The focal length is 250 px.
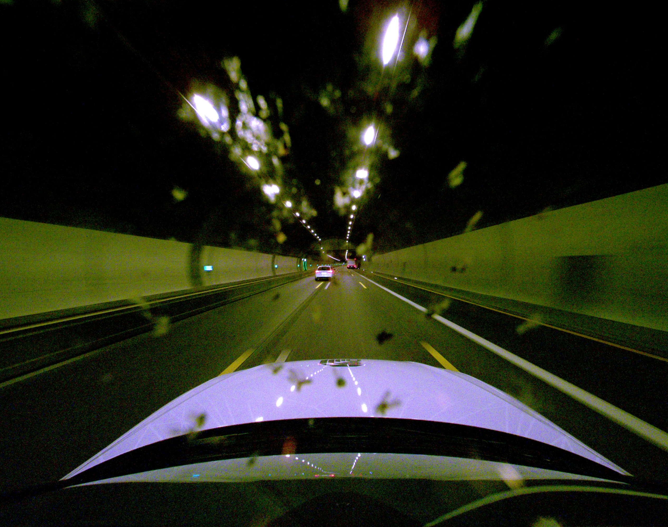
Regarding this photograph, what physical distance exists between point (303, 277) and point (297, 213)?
24.4 feet

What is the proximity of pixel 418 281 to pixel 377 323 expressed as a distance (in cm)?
1441

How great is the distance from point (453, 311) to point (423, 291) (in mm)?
6085

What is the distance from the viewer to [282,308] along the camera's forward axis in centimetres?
889

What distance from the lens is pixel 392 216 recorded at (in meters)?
22.8

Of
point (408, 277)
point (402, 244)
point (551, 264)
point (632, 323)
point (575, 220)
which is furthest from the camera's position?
point (402, 244)

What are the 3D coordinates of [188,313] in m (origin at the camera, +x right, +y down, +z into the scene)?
(-4.35, 1.49, 7.64)

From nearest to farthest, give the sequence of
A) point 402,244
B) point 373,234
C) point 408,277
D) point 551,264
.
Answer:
point 551,264, point 408,277, point 402,244, point 373,234

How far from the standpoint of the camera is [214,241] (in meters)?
19.5

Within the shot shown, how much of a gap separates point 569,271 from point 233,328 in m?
9.49

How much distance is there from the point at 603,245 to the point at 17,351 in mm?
11892

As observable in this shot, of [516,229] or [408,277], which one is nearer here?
[516,229]

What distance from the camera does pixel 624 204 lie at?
5.83m

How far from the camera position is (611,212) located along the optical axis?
6.14 metres

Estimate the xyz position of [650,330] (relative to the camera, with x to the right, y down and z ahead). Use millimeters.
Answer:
(6404, 1332, 5069)

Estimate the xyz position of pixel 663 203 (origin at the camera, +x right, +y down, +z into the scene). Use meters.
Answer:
(6.79, -1.22, 5.14)

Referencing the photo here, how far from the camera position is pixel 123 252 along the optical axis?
38.7 ft

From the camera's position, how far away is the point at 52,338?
412cm

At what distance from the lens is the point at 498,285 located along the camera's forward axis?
34.6 feet

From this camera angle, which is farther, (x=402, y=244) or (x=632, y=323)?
(x=402, y=244)

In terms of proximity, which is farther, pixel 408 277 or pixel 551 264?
pixel 408 277

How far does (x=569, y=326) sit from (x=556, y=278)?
2.79m

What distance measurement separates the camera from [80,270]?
9985 mm
